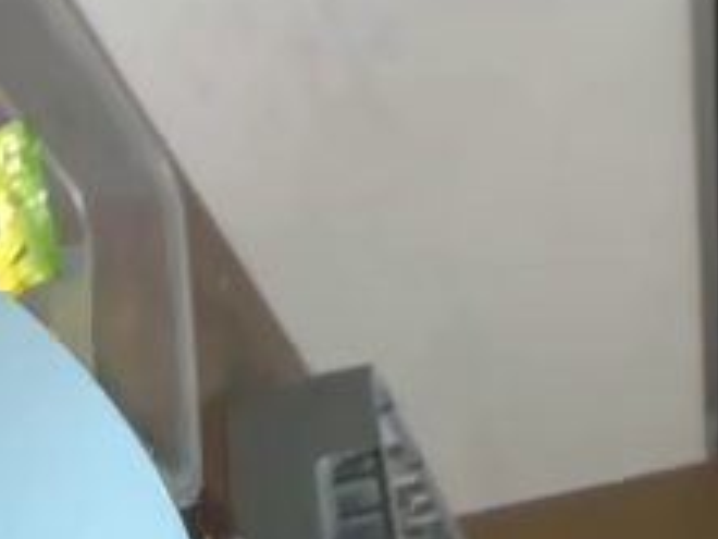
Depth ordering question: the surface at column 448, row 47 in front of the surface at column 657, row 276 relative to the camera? yes
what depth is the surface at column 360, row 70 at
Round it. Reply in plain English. Maybe 28 inches.
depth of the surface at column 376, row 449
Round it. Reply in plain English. Somewhere near 26 inches.
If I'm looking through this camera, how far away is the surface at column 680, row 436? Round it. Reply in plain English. It's about 48 inches away.
